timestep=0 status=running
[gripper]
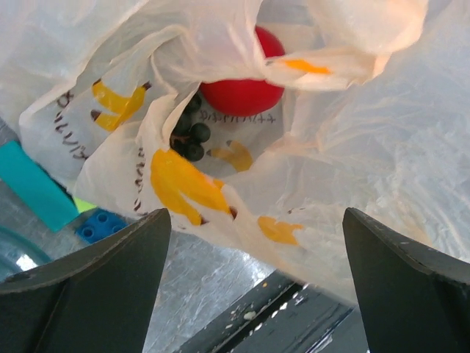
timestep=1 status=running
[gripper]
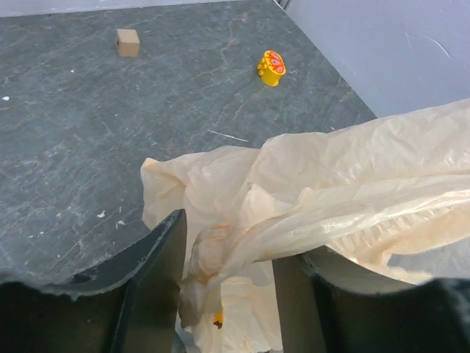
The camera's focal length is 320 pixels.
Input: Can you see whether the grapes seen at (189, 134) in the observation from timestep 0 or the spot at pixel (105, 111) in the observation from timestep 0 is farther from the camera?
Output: The grapes seen at (189, 134) in the observation from timestep 0.
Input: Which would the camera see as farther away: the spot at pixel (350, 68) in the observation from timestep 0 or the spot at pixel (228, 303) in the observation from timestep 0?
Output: The spot at pixel (228, 303) in the observation from timestep 0.
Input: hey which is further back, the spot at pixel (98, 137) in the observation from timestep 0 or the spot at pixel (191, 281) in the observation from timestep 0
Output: The spot at pixel (191, 281) in the observation from timestep 0.
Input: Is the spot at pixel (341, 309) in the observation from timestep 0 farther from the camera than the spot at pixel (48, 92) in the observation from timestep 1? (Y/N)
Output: N.
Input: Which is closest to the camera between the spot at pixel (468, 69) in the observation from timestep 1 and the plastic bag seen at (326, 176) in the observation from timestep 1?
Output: The plastic bag seen at (326, 176) in the observation from timestep 1.
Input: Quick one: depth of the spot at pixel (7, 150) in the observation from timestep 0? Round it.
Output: 26cm.
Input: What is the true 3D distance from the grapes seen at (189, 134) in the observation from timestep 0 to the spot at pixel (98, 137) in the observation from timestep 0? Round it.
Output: 9cm.
